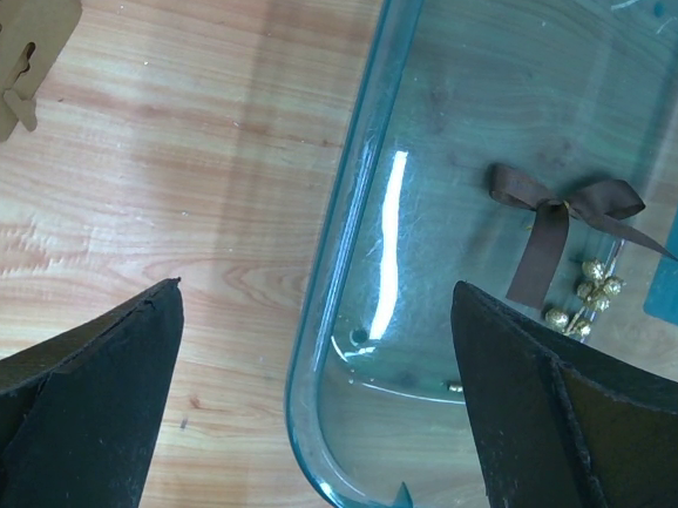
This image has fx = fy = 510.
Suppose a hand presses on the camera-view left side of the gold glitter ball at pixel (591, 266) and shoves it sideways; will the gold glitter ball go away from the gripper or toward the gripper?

away from the gripper

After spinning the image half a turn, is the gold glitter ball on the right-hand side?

no

